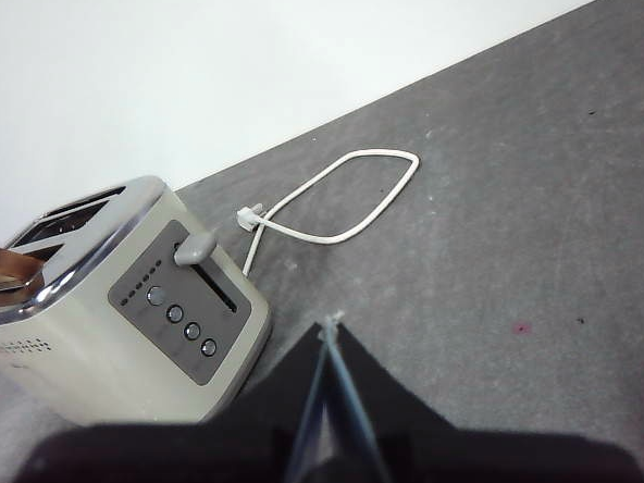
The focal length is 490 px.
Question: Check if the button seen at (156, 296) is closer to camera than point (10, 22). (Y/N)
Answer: Y.

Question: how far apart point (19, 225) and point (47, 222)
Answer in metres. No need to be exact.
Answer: 0.76 metres.

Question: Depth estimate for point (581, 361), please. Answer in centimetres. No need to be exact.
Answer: 29 centimetres.

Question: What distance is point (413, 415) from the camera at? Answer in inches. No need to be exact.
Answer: 3 inches.

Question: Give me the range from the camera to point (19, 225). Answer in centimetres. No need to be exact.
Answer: 111 centimetres.

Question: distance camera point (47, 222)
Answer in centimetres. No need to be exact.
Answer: 47 centimetres.

